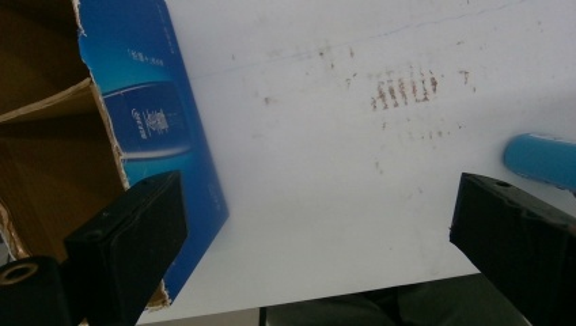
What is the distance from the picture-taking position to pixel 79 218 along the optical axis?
0.253 meters

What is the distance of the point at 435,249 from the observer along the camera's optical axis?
0.359 m

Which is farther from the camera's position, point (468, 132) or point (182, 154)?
point (468, 132)

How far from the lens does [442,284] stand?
1.634 feet

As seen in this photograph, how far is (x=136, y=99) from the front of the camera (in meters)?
0.208

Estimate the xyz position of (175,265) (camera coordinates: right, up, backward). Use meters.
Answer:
(-0.081, -0.074, -0.212)

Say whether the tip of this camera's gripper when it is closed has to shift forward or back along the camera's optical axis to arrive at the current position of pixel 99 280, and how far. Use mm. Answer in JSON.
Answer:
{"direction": "back", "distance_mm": 53}

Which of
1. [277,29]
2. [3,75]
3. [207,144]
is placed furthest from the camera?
[207,144]

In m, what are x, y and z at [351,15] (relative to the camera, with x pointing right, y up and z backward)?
(0.065, 0.153, -0.304)

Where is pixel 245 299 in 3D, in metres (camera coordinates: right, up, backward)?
(-0.056, -0.177, -0.383)

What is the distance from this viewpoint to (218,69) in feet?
1.051

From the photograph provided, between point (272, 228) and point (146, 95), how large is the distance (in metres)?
0.210

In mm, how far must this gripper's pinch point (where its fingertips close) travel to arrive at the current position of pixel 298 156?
226

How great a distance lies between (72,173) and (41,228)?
0.056 meters

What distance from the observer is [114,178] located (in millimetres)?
307

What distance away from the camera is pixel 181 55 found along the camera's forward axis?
318mm

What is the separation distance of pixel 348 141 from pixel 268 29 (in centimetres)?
14.9

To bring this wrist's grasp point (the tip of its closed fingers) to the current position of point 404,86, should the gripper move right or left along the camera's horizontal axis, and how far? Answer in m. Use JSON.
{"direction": "right", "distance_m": 0.115}

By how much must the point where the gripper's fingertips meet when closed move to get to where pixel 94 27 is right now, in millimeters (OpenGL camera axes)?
(-127, 90, -64)

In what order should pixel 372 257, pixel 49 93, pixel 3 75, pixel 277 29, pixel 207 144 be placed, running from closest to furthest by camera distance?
pixel 3 75, pixel 49 93, pixel 277 29, pixel 207 144, pixel 372 257

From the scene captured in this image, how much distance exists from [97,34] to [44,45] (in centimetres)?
13.0

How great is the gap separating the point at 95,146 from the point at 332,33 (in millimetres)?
266

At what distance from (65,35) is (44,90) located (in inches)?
2.84

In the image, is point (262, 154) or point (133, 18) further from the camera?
point (262, 154)

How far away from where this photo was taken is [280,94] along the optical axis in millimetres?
324

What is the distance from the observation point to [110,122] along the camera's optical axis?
175mm

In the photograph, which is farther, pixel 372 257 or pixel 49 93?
pixel 372 257
